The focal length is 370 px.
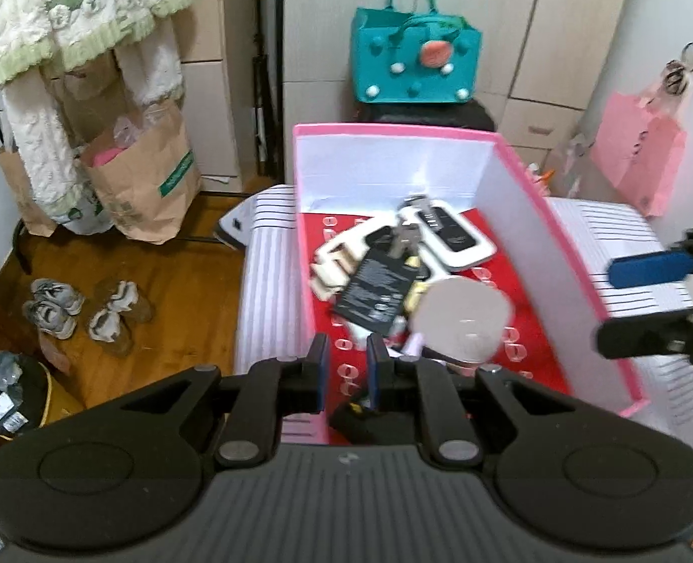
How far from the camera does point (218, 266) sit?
118.1 centimetres

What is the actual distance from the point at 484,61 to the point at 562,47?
0.29m

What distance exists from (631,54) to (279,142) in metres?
1.21

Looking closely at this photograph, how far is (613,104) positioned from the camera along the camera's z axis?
0.81 m

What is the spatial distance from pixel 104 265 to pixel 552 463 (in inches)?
55.74

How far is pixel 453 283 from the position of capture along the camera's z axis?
11.94 inches

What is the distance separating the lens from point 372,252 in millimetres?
309

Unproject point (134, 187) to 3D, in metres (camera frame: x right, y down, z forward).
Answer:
(-0.556, -0.237, 0.841)

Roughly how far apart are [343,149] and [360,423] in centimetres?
23.8

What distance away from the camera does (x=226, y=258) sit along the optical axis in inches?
47.41

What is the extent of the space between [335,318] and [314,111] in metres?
0.88

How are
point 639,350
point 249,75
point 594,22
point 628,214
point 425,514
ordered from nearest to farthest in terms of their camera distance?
1. point 425,514
2. point 639,350
3. point 628,214
4. point 594,22
5. point 249,75

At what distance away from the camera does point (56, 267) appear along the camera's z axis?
1.10 m

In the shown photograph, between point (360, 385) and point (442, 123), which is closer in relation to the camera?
point (360, 385)

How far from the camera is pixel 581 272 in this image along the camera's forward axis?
0.24 meters

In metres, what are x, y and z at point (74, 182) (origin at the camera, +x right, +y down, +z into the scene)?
(-0.608, -0.207, 0.647)

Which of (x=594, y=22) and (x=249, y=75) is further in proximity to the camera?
(x=249, y=75)

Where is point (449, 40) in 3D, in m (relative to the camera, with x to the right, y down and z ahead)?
(0.237, -0.545, 0.699)

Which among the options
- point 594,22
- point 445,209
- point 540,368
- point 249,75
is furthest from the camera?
point 249,75

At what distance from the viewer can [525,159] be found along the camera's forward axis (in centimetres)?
123.3

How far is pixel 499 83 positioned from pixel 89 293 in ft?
4.97

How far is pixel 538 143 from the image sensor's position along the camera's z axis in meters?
1.17

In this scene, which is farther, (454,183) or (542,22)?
(542,22)
